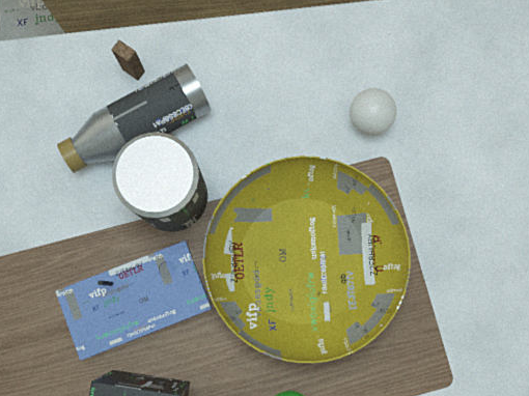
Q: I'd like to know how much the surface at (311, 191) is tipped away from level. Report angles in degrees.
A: 42 degrees.
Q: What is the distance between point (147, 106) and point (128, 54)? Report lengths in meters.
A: 0.048 meters.
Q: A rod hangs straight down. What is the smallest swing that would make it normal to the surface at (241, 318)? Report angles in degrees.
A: 55 degrees.
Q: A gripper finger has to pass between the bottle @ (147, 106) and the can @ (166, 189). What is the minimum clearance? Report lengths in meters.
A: 0.016 meters.
